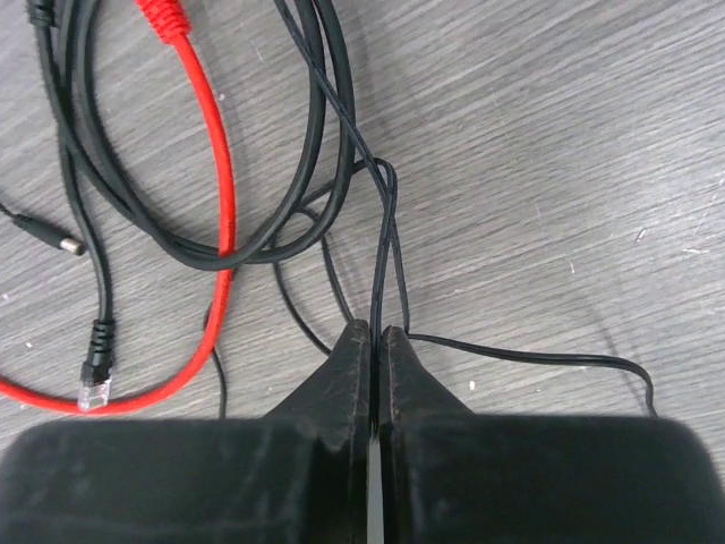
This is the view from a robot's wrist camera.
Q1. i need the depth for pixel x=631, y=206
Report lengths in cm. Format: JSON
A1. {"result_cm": 16.4}

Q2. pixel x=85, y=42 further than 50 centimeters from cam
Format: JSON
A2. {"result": false}

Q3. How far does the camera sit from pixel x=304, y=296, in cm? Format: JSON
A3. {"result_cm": 21.0}

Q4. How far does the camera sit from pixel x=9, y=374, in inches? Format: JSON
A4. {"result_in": 10.8}

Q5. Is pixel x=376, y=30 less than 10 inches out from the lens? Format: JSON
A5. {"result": true}

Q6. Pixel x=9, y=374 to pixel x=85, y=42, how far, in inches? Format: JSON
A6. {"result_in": 7.3}

